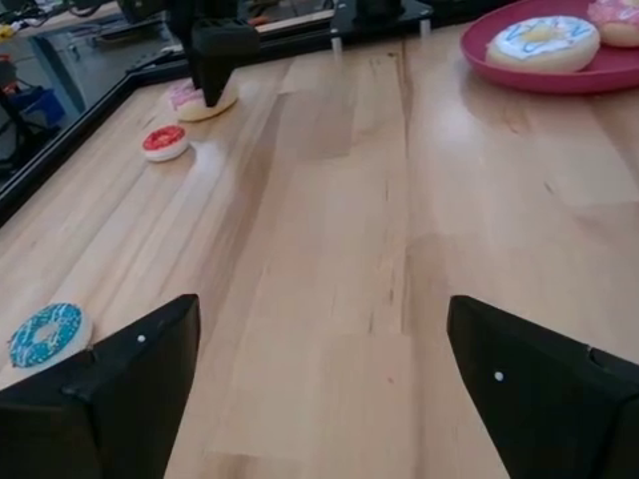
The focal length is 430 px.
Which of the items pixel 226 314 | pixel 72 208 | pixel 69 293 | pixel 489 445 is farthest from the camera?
pixel 72 208

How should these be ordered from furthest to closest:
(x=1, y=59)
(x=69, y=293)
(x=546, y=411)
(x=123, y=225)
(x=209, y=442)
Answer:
1. (x=1, y=59)
2. (x=123, y=225)
3. (x=69, y=293)
4. (x=209, y=442)
5. (x=546, y=411)

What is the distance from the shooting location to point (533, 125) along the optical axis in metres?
0.334

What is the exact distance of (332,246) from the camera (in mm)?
278

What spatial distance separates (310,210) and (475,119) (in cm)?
16.0

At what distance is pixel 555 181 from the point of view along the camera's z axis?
282 mm

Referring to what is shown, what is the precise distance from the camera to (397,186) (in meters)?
0.310

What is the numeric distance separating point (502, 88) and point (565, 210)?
170mm

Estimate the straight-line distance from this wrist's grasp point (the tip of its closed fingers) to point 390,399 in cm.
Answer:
10.4

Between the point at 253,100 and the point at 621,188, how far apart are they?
358 mm

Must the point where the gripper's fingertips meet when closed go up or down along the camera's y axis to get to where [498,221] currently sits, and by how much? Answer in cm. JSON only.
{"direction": "up", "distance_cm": 3.1}

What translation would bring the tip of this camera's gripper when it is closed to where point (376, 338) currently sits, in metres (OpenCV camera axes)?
(0.026, 0.030, 0.110)

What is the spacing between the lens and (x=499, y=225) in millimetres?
263

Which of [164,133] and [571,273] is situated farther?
[164,133]

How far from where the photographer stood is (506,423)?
86 mm

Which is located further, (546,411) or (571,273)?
(571,273)

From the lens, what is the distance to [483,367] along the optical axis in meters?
0.093

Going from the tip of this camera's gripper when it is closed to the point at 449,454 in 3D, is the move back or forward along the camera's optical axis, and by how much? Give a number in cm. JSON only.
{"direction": "forward", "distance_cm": 6.4}

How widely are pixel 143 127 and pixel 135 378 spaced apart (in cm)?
49.7

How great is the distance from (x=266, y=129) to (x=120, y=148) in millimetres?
180

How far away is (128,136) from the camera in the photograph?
1.614ft

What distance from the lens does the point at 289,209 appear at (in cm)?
31.8

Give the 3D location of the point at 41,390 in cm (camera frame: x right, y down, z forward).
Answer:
(-3.9, 2.1, 5.8)

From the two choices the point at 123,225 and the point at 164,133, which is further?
the point at 164,133

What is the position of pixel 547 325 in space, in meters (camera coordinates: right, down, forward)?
(0.106, 0.040, 0.208)

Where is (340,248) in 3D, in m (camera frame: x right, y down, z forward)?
(0.012, 0.006, 0.276)

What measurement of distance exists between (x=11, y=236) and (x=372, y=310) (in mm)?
350
